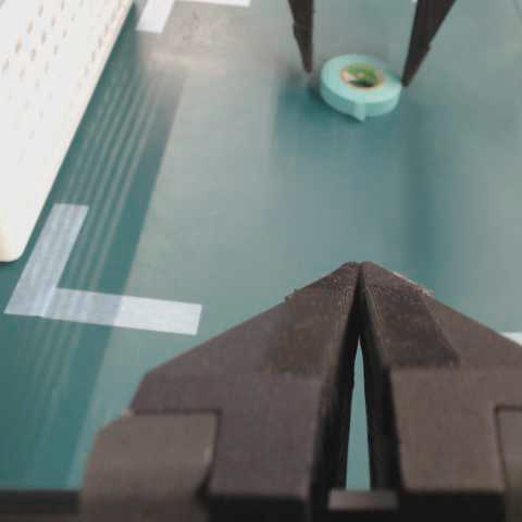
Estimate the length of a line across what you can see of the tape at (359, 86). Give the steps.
Actual size ≈ 5.5 cm
Opposite edges: (322, 70), (397, 102)
Size in pixels = sqrt((397 - 322)^2 + (102 - 70)^2) = 82 px
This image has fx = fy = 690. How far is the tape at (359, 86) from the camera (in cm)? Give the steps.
Distance = focal length * actual size / size in pixels = 690 * 5.5 / 82 = 46.3 cm
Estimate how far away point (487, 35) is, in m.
0.535
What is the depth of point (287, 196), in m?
0.390
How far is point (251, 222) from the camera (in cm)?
37.3
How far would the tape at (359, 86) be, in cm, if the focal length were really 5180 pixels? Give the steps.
Distance = focal length * actual size / size in pixels = 5180 * 5.5 / 82 = 347.4 cm
